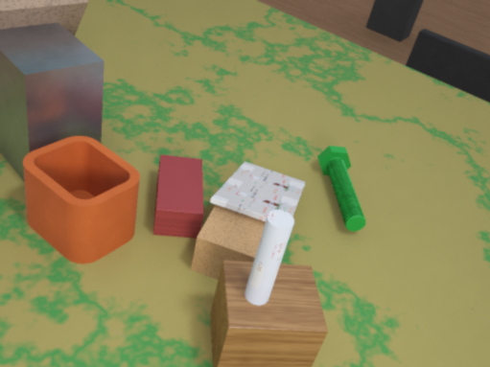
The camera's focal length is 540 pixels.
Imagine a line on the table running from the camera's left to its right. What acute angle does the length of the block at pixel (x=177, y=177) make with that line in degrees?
85

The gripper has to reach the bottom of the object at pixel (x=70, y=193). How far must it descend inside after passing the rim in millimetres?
52

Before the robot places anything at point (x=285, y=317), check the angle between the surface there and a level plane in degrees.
0

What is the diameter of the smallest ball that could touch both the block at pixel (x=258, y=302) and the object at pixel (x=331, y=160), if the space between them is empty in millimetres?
117

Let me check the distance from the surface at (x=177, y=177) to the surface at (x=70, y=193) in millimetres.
94

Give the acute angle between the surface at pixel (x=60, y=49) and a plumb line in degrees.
90

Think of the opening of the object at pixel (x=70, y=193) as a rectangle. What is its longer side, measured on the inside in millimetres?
65

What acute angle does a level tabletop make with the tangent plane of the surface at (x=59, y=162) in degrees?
90

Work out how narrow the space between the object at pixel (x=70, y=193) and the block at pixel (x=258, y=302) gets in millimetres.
95

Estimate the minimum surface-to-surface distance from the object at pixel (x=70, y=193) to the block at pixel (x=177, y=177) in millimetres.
16

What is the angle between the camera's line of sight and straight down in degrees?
53

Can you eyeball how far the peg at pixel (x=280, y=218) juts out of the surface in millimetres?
68

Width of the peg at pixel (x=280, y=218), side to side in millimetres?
16

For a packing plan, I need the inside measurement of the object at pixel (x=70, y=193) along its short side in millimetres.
50

